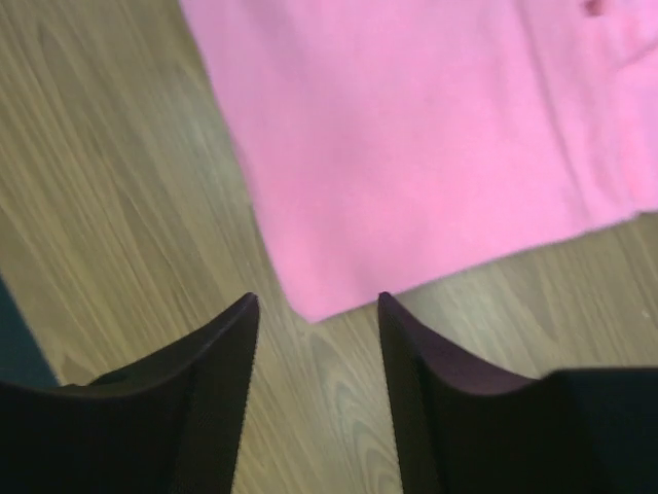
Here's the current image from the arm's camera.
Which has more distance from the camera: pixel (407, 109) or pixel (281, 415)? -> pixel (281, 415)
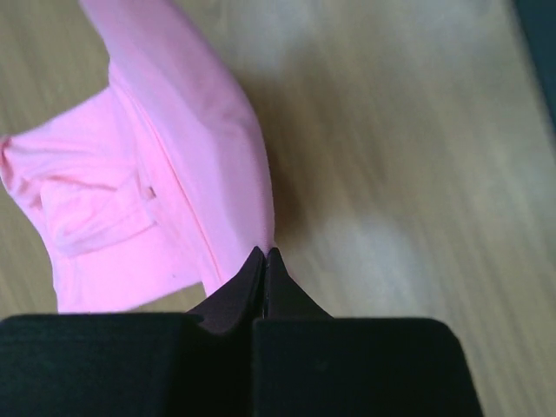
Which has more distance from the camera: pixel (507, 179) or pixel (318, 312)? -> pixel (507, 179)
